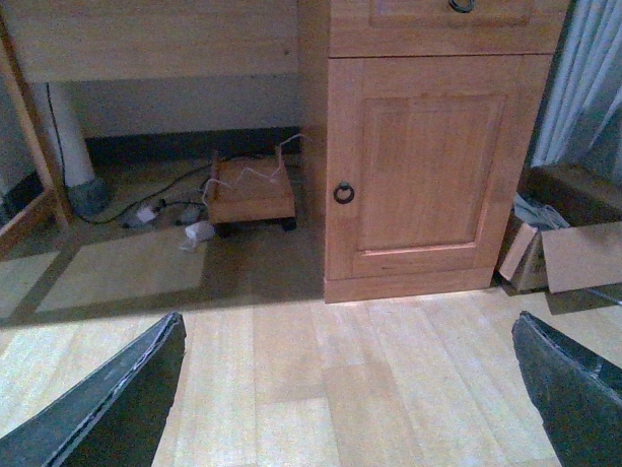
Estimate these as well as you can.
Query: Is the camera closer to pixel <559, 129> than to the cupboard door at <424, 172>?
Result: No
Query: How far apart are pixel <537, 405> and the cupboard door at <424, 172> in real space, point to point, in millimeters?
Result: 757 mm
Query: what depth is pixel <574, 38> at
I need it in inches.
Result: 43.8 in
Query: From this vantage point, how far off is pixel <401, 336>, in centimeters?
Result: 84.9 cm
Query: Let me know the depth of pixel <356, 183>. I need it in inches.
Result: 31.5 in
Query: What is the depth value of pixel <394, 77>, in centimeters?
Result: 70.7 cm
